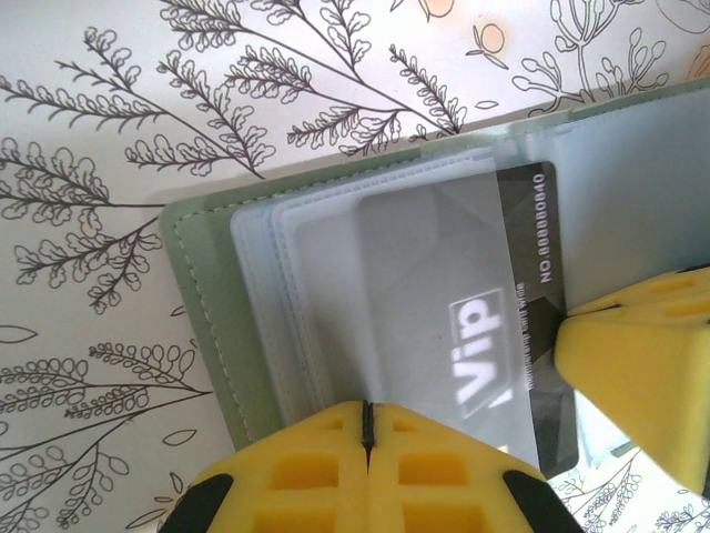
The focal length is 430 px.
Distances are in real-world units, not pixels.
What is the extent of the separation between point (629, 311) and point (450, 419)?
0.161 feet

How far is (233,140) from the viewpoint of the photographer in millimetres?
88

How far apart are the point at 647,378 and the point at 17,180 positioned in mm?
127

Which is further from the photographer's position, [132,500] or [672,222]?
[672,222]

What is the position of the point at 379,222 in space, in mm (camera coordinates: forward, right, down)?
(94, 5, -10)

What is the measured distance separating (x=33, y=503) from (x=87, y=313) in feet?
0.12

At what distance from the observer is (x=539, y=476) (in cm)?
6.2

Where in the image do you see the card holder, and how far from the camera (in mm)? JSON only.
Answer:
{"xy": [211, 301], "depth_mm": 88}

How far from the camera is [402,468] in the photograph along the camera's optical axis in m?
0.07

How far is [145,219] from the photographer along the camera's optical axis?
0.08 m

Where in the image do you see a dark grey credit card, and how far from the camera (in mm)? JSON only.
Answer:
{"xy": [533, 222], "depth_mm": 107}

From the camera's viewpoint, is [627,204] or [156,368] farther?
[627,204]

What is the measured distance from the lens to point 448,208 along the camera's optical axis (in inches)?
3.90

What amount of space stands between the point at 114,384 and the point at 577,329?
0.11m

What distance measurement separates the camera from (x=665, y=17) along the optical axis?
0.12 metres

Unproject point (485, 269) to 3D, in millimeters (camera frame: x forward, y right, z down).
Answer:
(104, 30, 0)

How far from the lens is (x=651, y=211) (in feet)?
0.40

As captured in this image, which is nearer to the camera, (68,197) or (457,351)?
(68,197)

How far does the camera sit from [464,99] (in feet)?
0.34
